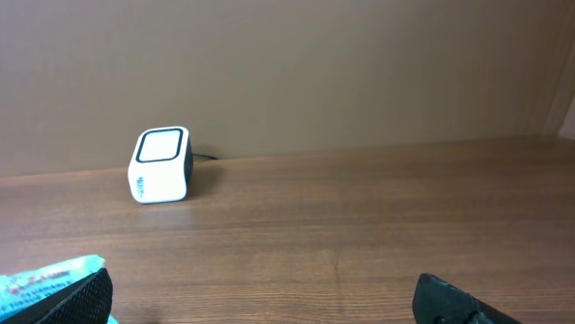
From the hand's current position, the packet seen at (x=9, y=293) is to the left.
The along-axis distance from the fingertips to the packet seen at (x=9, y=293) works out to 9.4 centimeters.
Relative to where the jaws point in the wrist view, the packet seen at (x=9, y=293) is 10.1 centimeters down.
